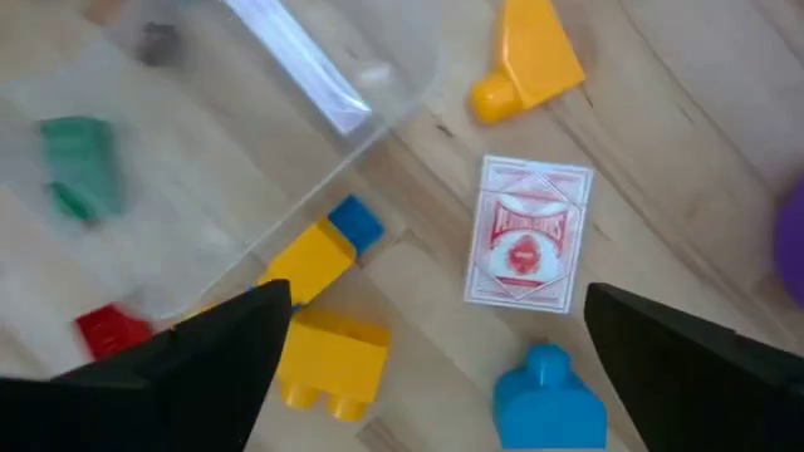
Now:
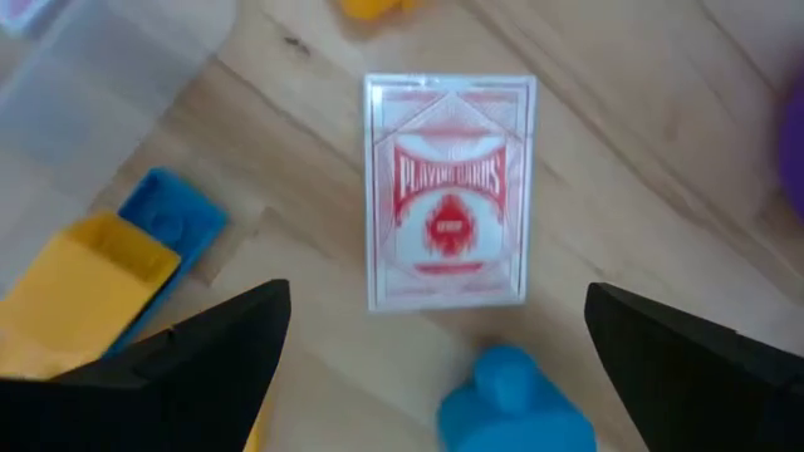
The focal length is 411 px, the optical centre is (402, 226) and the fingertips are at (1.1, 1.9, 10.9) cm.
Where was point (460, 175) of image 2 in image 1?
[536, 223]
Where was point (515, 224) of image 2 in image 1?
[568, 260]
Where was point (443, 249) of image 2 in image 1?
[517, 269]
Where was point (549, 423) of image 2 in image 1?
[572, 404]
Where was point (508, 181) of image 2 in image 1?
[566, 232]
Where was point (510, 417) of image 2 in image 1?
[545, 395]
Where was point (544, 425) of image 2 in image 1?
[569, 401]
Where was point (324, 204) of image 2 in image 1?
[444, 229]
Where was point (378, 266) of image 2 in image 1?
[474, 273]
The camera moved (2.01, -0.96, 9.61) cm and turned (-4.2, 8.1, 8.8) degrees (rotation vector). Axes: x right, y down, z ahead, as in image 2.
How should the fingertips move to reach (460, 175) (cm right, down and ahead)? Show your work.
Same point in image 1: (536, 223)
Lens distortion: small, but there's too little parallax to triangulate reliably
Depth by eye ≈ 15.4 cm
Right of the camera = (x - centre x) * depth / focal length = (460 - 402) * 15.4 / 411 = 2.2 cm
Down from the camera = (y - centre y) * depth / focal length = (175 - 226) * 15.4 / 411 = -1.9 cm
From the fingertips = (right, down, depth) - fingertips = (2.2, -1.9, 15.4) - (1.1, 1.9, 10.9) = (1.1, -3.8, 4.5) cm
Is that point where the fingertips would close? no
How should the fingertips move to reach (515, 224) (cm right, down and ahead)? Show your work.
Same point in image 1: (568, 260)
Lens distortion: small
With the camera's turn undone = (568, 260) rotated by (4.2, -8.1, -8.8) degrees = (504, 209)
Disparity in y = 209 - 224 = -15 px
Pixels from centre = 209 - 226 = -17 px
Depth = (focal length * move down - pixels from centre * move ahead) / disparity = (411 * (-0.96) - (-17) * 9.61) / (-15) = (-394.56 - (-163.37)) / (-15) = -231.19 / (-15) = 15.4 cm
Right of the camera = (x - centre x) * depth / focal length = (515 - 402) * 15.4 / 411 = 4.2 cm
Down from the camera = (y - centre y) * depth / focal length = (224 - 226) * 15.4 / 411 = -0.1 cm
From the fingertips = (right, down, depth) - fingertips = (4.2, -0.1, 15.4) - (1.1, 1.9, 10.9) = (3.1, -2.0, 4.5) cm
Is that point where the fingertips would close? no
